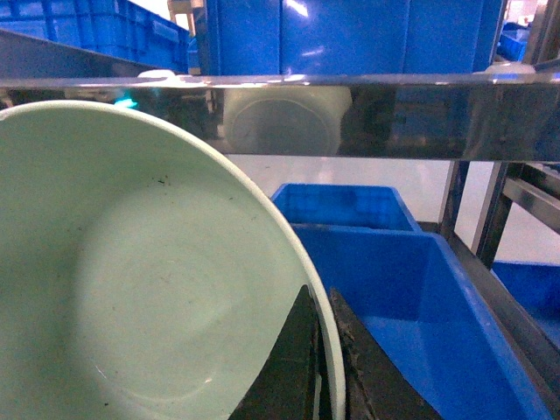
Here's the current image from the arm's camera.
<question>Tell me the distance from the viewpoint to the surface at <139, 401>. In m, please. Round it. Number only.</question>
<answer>0.12</answer>
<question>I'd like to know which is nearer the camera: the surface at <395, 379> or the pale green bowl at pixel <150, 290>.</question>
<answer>surface at <395, 379></answer>
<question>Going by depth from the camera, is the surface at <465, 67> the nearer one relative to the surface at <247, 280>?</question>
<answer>no</answer>
